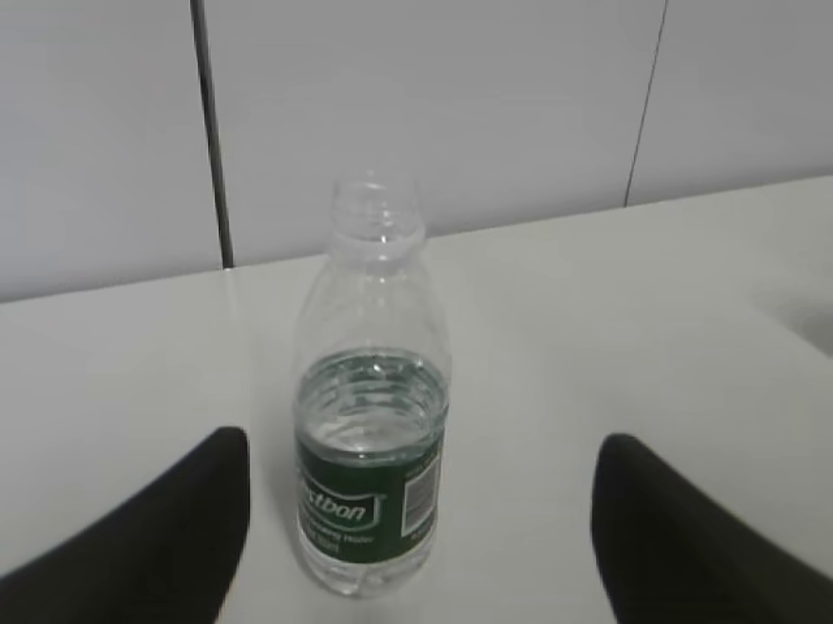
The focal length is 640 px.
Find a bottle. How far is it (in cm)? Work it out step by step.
Location: (371, 338)
Opposite edges: (296, 382), (448, 386)
Size in pixels = sqrt((448 - 296)**2 + (386 - 382)**2) = 152 px
Physical size ~ 5.4 cm
Distance from the camera = focal length * physical size / size in pixels = 640 * 5.4 / 152 = 22.7 cm
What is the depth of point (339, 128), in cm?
48.1
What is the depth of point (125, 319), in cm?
41.9
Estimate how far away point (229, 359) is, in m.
0.387
